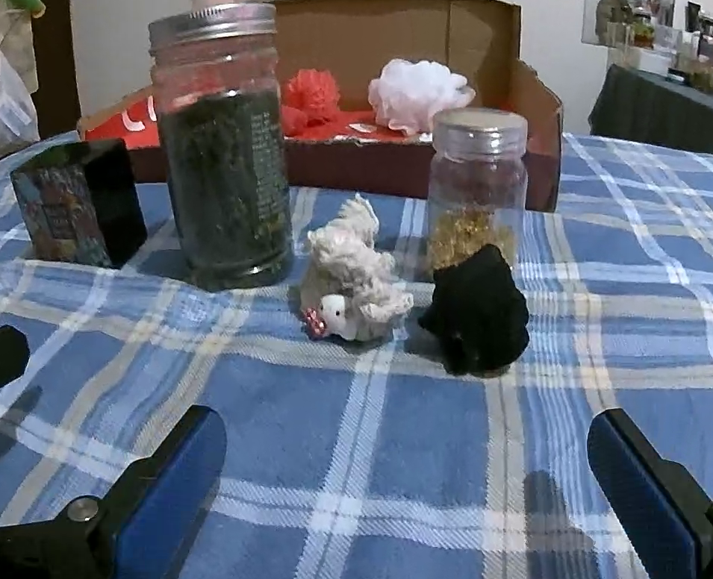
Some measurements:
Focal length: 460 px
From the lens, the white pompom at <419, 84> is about 40.0 cm away.
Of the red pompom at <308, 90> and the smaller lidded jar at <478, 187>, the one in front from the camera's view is the smaller lidded jar.
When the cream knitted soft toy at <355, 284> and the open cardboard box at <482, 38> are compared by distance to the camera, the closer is the cream knitted soft toy.
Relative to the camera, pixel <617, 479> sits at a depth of 8.6 cm.
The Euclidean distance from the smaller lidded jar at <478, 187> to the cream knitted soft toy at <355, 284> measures 6.4 cm.
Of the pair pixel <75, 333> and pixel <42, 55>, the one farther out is pixel <42, 55>.
